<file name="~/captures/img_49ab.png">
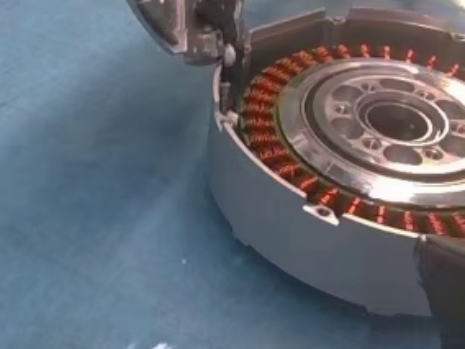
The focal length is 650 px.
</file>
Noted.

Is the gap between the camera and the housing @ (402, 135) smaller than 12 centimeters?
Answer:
no
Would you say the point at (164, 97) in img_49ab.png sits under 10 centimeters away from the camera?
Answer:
no
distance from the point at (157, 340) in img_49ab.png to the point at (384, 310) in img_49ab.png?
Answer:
about 4.9 centimeters
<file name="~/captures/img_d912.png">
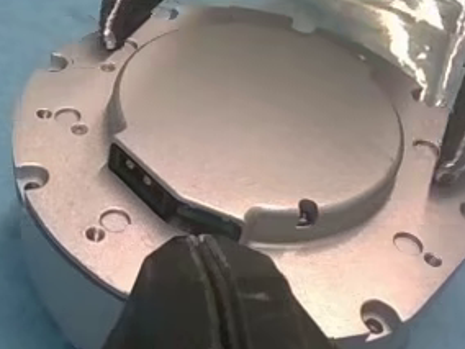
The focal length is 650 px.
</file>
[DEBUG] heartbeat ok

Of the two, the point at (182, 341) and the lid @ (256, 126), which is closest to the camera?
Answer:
the point at (182, 341)
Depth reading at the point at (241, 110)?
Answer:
about 12.5 centimeters
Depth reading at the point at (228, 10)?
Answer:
about 15.4 centimeters
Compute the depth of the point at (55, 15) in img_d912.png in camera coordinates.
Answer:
about 22.0 centimeters
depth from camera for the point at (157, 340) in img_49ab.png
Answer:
about 14.3 centimeters
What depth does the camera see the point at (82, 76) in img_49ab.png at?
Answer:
about 21.5 centimeters
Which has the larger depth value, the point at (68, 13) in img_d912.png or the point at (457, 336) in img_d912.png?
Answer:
the point at (68, 13) in img_d912.png
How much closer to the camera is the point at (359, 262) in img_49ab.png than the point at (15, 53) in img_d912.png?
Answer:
6.3 centimeters
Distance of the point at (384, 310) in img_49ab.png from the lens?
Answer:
about 14.5 centimeters
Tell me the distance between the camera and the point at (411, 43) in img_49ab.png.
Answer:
about 19.7 centimeters
